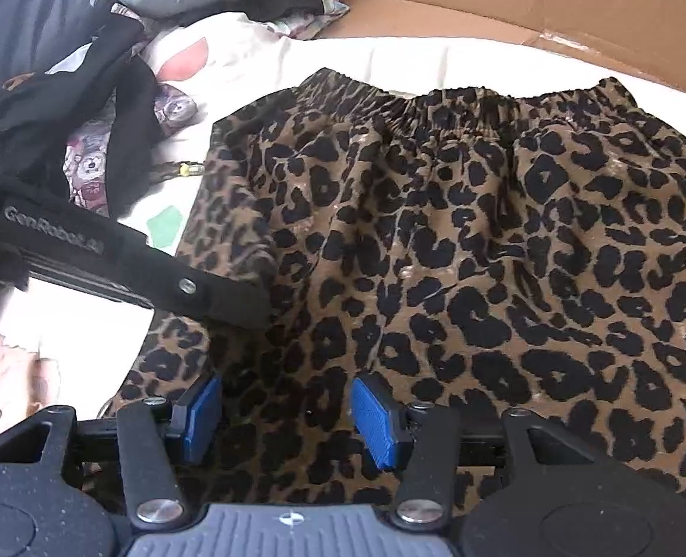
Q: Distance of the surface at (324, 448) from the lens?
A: Roughly 0.222 m from the viewpoint.
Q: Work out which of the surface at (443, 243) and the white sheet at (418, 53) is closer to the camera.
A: The surface at (443, 243), by the look of it.
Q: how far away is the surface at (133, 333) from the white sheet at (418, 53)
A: approx 0.359 m
